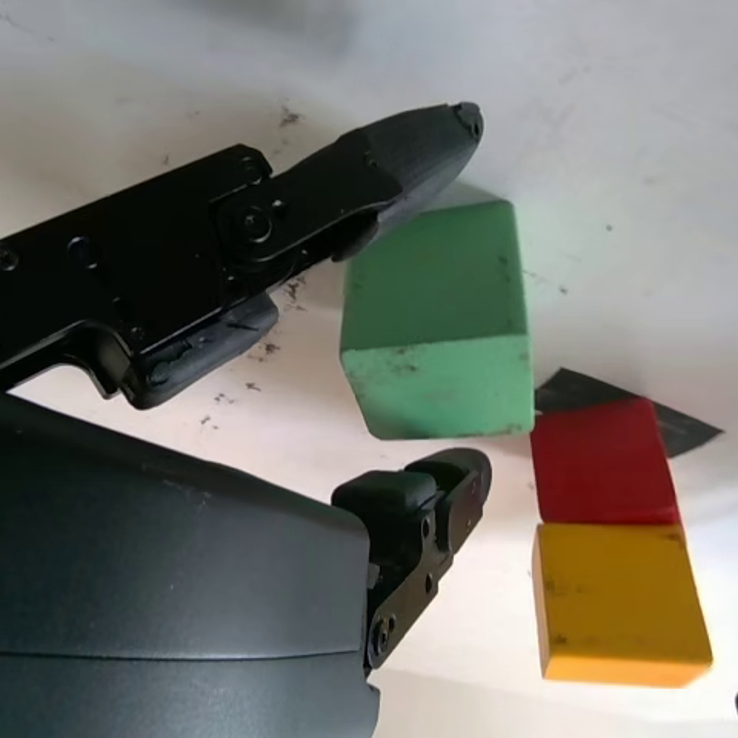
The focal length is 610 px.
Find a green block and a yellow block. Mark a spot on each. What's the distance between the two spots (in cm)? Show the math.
Green block: pixel (434, 331), depth ~ 15.8 cm
Yellow block: pixel (618, 608), depth ~ 19.8 cm
Difference across the image ~ 11.2 cm
Depth difference = 19.8 - 15.8 = 4.0 cm
Distance = sqrt(difference across the image**2 + depth difference**2) = sqrt(11.2**2 + 4.0**2) = 11.9 cm
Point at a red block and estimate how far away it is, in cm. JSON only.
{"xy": [601, 462], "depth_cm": 22.3}
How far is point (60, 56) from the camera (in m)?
0.15
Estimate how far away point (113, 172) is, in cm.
17.5
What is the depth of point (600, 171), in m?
0.16
